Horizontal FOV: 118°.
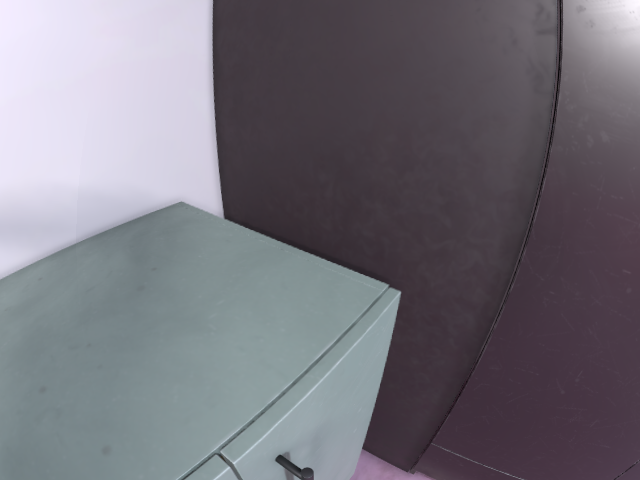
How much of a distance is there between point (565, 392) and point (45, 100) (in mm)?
1073

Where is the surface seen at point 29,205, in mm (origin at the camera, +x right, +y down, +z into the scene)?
(-548, -65, 400)

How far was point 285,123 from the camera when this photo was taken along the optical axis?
1.884ft

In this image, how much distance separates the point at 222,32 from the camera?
57.9 centimetres

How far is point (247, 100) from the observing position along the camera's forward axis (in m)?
0.612

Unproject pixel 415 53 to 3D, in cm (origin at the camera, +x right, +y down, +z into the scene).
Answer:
(13.8, -27.0, 37.9)

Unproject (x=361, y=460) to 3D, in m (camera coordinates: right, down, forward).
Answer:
(0.136, 0.724, 0.834)

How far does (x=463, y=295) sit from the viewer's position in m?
0.478

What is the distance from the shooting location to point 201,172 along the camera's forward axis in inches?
28.55

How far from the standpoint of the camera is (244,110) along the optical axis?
2.061ft

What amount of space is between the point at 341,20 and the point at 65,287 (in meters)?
0.621

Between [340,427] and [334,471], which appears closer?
[340,427]

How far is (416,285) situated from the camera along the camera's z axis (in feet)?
1.739

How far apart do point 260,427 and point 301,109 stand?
1.667 ft

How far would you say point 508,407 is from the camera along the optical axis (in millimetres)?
466

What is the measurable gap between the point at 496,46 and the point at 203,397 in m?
0.530

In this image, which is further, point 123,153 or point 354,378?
point 123,153

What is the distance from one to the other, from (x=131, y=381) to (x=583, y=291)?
579 mm

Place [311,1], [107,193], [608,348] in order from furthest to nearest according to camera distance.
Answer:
1. [107,193]
2. [311,1]
3. [608,348]

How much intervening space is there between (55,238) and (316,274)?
52.7 centimetres

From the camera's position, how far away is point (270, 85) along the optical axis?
0.560 m

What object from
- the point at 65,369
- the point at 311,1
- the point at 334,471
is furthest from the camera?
the point at 334,471

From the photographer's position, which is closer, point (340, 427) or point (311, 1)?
point (340, 427)
